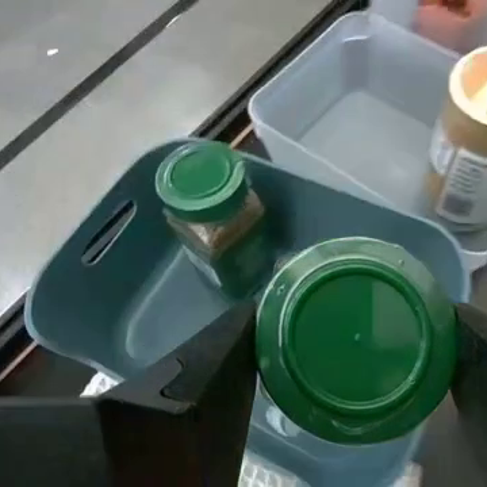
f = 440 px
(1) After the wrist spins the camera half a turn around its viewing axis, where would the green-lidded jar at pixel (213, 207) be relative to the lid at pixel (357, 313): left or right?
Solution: right
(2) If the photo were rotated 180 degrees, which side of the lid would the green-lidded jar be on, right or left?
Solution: right
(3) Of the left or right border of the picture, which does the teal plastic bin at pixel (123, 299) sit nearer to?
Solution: left
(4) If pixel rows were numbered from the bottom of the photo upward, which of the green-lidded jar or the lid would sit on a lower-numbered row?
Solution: the lid
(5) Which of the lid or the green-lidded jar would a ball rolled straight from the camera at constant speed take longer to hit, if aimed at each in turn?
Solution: the green-lidded jar
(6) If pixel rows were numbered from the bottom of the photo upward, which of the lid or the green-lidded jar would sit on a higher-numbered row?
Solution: the green-lidded jar
